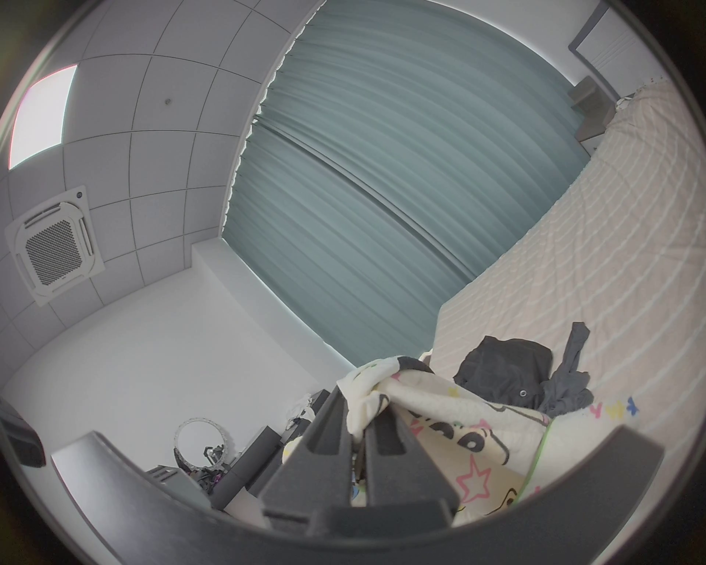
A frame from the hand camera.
The actual distance between pixel x=278, y=269 and pixel x=271, y=217 is close to 0.6 m.
Relative to the camera, pixel x=278, y=269 sits at a depth of 2.1 m.
The direct distance between pixel x=421, y=348 and pixel x=223, y=277 works out to 2.4 m.
The camera's distance to pixel x=269, y=449 comes out to 1.1 m.
The range from the camera to pixel x=230, y=148 is 1.6 m.
The camera sees pixel x=271, y=217 at a depth of 1.8 m.
In the depth comparison of pixel x=421, y=348 and pixel x=223, y=277, the closer one is pixel x=421, y=348.
In this image, the depth of pixel x=307, y=109 is roughly 1.3 m.
